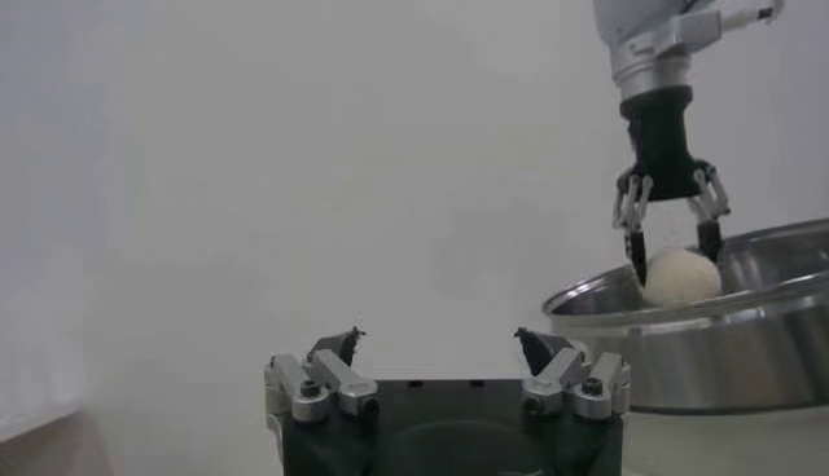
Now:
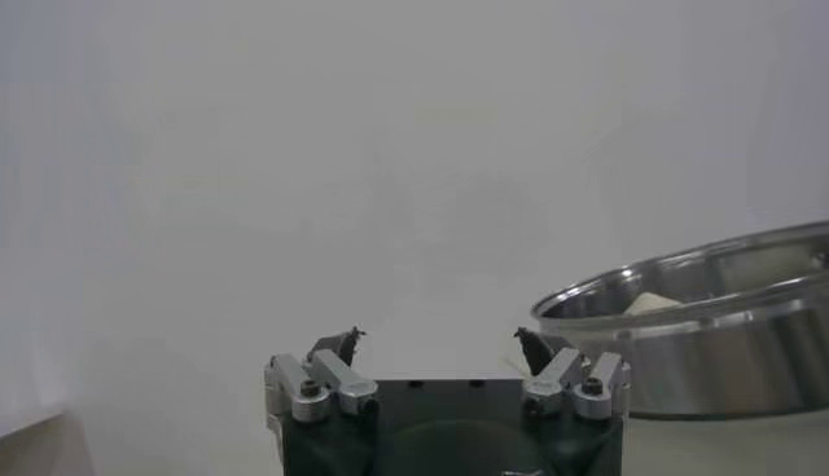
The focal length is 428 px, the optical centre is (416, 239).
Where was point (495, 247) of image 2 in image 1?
[503, 245]
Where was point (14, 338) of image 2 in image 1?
[31, 337]
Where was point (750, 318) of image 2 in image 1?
[762, 315]
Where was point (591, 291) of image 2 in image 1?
[601, 288]
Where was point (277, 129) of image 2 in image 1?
[287, 130]
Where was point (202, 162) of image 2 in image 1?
[213, 163]
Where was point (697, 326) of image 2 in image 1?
[708, 322]
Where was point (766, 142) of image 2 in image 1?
[775, 138]
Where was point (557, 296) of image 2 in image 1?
[567, 293]
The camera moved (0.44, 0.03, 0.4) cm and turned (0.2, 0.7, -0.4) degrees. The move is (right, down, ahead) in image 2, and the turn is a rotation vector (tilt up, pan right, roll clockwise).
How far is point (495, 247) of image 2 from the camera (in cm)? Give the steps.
In image 1: (503, 245)
Lens distortion: small
With the camera's turn undone = (503, 245) rotated by (-0.2, -0.7, 0.4) degrees = (498, 247)
Disparity in x = 498 - 495 = 3 px, too small to triangulate
Depth by eye ≈ 54.4 cm
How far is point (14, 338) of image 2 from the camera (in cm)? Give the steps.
In image 1: (31, 337)
Lens distortion: small
With the camera's turn undone = (31, 337) rotated by (-0.2, -0.7, 0.4) degrees = (20, 337)
Disparity in x = 20 - 14 = 6 px, too small to triangulate
Depth by eye ≈ 60.0 cm
